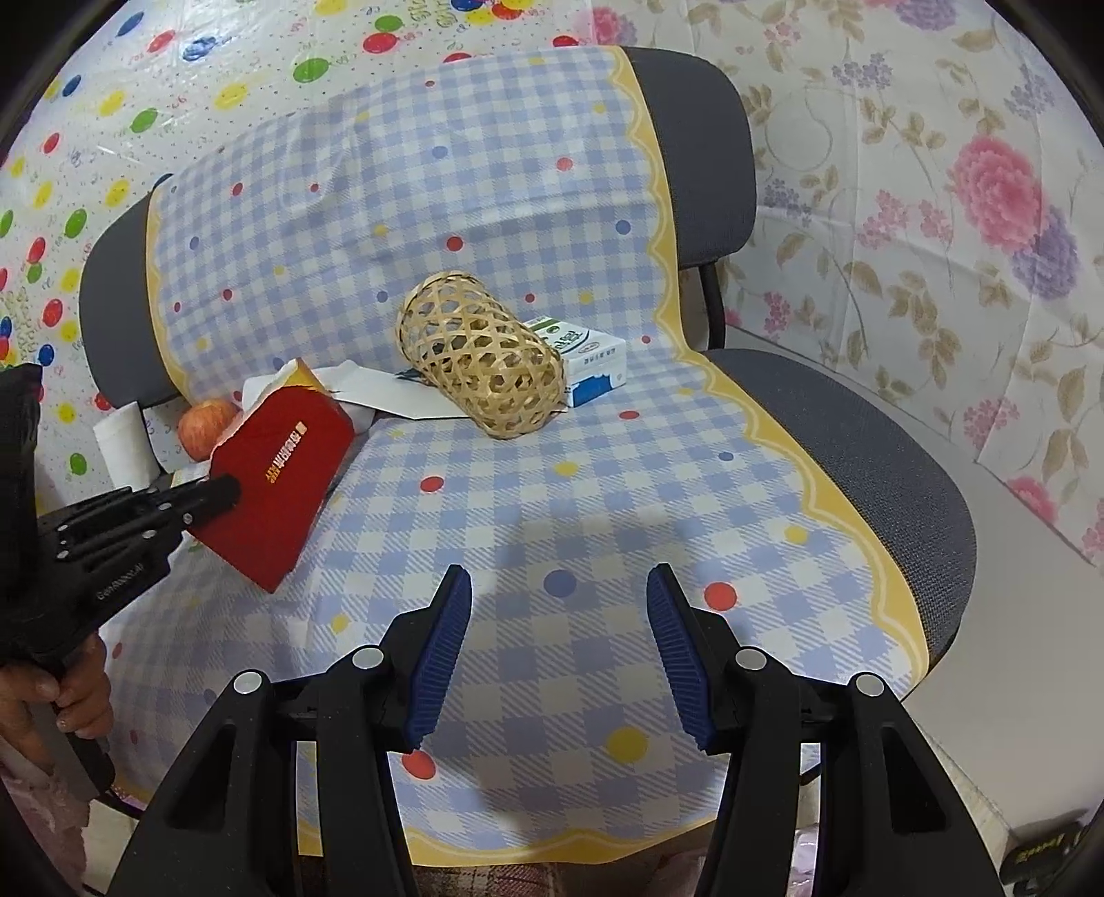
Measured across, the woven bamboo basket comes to seven centimetres.
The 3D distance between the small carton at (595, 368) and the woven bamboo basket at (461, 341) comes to eleven centimetres.
